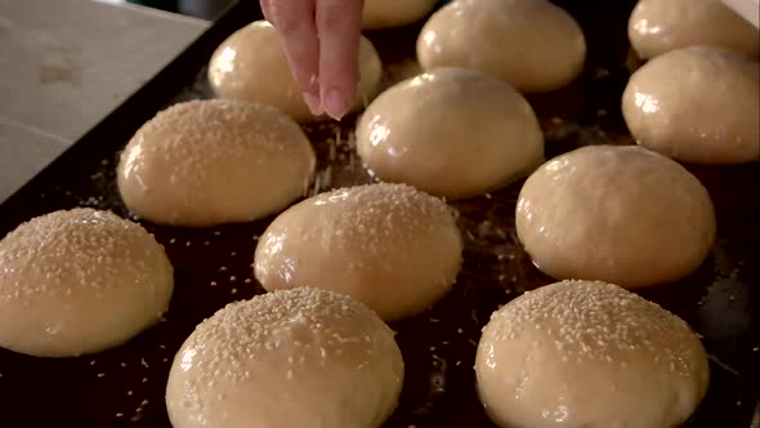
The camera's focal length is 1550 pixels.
What size is the bread dough ball at x=365, y=246 along its longest edge?
9.2 cm

In this picture, how far from the camera is the bread dough ball at x=365, y=246?
70.5 cm

